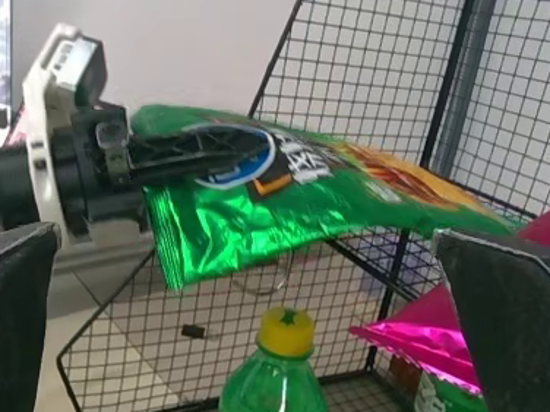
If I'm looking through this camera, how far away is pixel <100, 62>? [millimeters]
267 millimeters or so.
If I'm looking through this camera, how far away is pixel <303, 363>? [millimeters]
336 millimeters or so.
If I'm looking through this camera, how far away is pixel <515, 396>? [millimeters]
85 millimeters or so.
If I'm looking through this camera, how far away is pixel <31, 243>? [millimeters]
85 millimeters or so.
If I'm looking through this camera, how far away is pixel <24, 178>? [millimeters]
254 millimeters or so.
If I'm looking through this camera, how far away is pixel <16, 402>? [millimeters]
75 millimeters or so.
